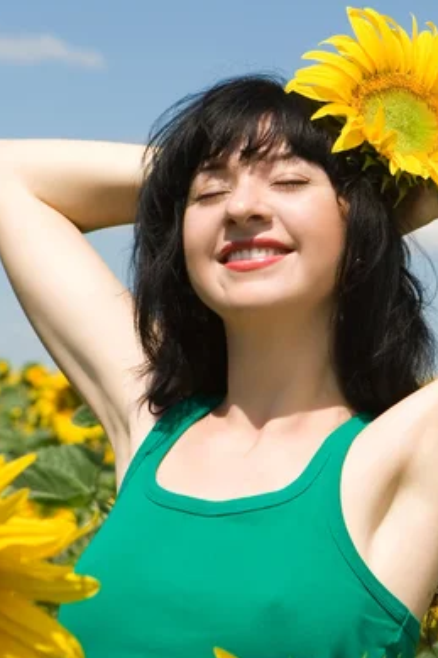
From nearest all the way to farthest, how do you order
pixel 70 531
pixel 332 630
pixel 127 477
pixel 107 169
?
1. pixel 70 531
2. pixel 332 630
3. pixel 127 477
4. pixel 107 169

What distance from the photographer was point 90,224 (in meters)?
2.51

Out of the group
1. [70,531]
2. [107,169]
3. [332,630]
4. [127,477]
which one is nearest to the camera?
[70,531]

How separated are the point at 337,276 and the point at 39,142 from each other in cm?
76

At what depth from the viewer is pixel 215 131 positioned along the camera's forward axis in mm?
2031

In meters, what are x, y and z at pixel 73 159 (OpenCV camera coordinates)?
(-0.23, -0.27, 2.48)

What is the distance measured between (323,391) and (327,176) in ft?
0.91

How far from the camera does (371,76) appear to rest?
2.02 m

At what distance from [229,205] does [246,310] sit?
0.13 metres

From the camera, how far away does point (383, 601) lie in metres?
1.74

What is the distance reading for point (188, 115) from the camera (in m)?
2.14

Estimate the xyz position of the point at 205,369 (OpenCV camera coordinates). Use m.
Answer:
(-0.02, 0.06, 2.19)

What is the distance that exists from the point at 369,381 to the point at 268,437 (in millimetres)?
182

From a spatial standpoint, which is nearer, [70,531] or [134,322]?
[70,531]

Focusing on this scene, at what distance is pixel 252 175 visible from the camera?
1957 mm

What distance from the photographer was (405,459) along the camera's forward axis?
1.78m

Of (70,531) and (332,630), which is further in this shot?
(332,630)

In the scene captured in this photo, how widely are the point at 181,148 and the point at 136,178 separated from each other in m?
0.34

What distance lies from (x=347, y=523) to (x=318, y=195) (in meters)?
0.43

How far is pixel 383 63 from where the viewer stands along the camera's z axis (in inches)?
79.6

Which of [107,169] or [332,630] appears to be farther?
[107,169]

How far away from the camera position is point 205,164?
2046 mm

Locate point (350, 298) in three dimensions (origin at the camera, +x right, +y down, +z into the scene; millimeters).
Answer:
(172, -40, 2018)
